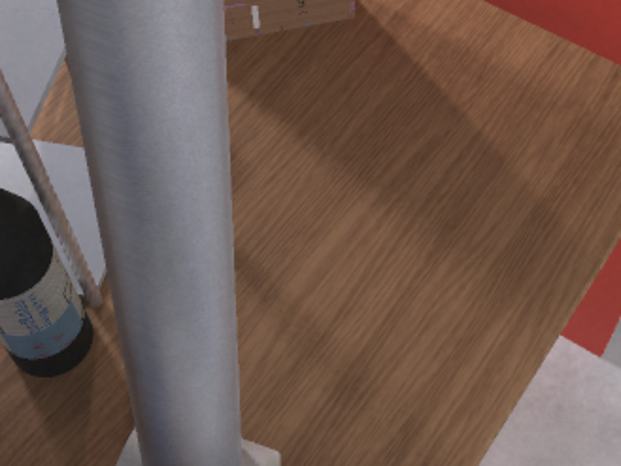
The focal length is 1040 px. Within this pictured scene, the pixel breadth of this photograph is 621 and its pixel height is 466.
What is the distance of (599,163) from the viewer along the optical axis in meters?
1.038

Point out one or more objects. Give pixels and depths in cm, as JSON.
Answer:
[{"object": "bottle", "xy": [6, 263], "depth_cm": 77.9}]

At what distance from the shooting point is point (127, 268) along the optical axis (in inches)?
20.78

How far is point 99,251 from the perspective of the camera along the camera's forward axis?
3.269 feet

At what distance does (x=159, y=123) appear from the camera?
1.464 ft

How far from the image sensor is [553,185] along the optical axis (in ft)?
3.364

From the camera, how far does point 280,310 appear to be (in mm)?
966

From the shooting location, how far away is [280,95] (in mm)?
1098

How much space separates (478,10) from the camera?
45.29 inches
